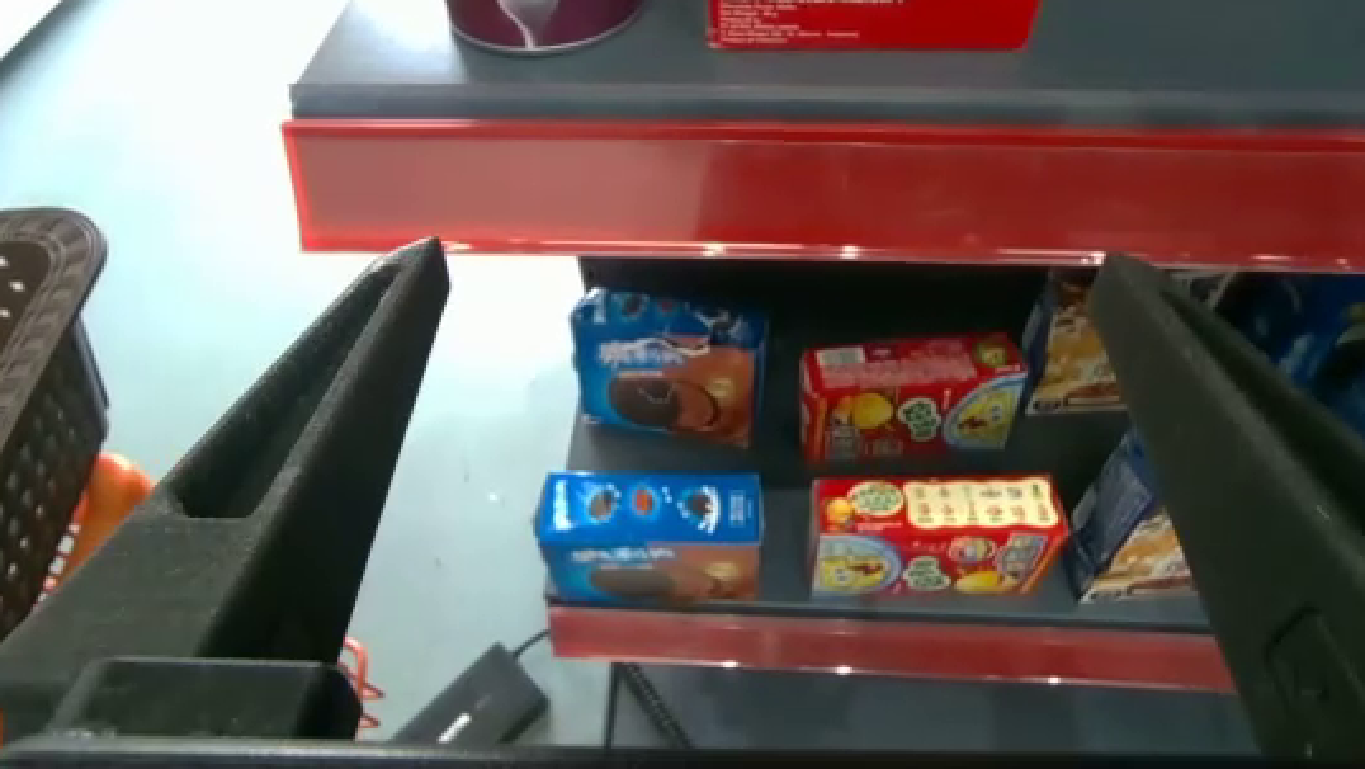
### How far does the camera sit from the orange box at pixel x=919, y=536?
(A) 30.4 centimeters
(B) 49.6 centimeters
(B)

### I'd like the real length of the orange box at pixel x=919, y=536, please.
(A) 14.9 centimeters
(B) 31.4 centimeters
(A)

